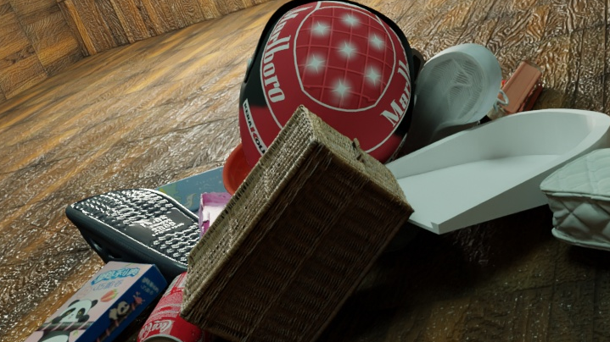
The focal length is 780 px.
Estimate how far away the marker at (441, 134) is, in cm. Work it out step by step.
Edge pixels: (399, 153), (480, 121)
Actual size parallel to the image plane ≈ 11.8 cm
Size in the image = sqrt((480 - 399)^2 + (153 - 121)^2) = 87 px
Distance from the camera = focal length * actual size / size in the image = 780 * 11.8 / 87 = 105.8 cm
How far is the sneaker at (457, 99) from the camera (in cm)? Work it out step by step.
Edge pixels: (488, 48), (400, 155)
Actual size parallel to the image plane ≈ 16.4 cm
Size in the image = sqrt((488 - 400)^2 + (155 - 48)^2) = 139 px
Distance from the camera = focal length * actual size / size in the image = 780 * 16.4 / 139 = 92.0 cm
